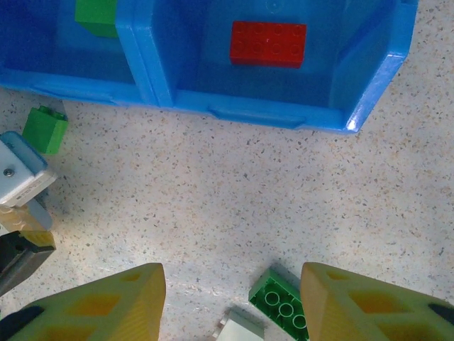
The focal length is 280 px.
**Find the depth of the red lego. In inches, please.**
9.3 inches

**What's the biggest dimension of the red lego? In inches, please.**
2.5 inches

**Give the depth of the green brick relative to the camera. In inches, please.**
9.9 inches

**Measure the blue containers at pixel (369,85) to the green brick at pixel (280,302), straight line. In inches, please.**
7.6 inches

